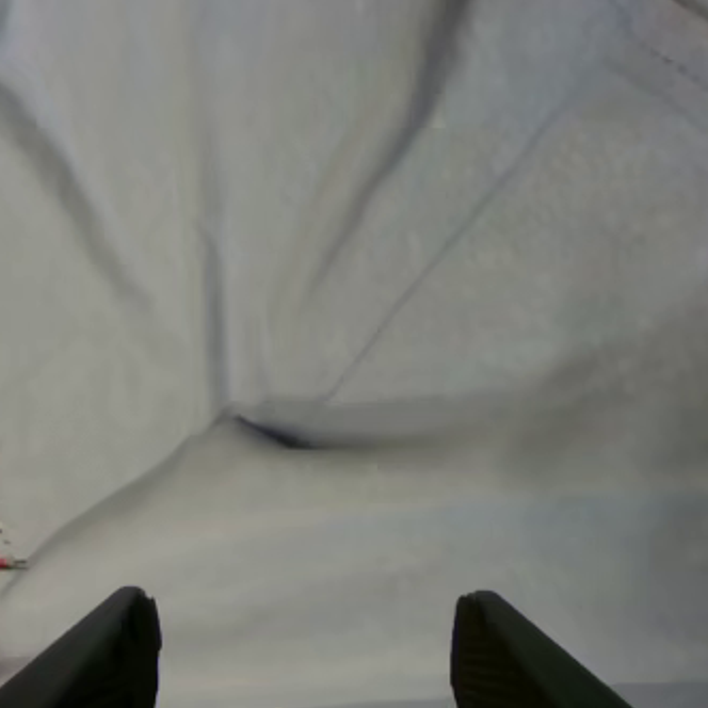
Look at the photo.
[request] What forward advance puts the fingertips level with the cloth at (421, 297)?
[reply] 0.117 m
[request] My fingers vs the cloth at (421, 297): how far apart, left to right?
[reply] right by 0.033 m
